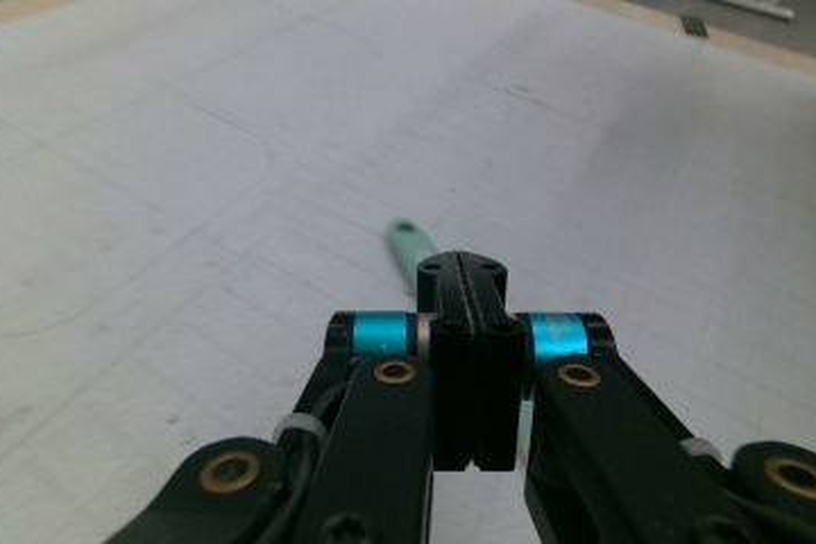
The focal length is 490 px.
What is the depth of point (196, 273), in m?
0.193
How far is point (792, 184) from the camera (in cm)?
27.9
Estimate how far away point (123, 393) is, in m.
0.158
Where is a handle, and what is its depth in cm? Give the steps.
Position in the image: (406, 241)
Edge pixels: (396, 262), (431, 241)
Size in pixels = sqrt((431 - 396)^2 + (262 - 241)^2) = 41 px
Actual size: about 1.8 cm
Distance from the camera = focal length * actual size / size in pixels = 490 * 1.8 / 41 = 21.5 cm
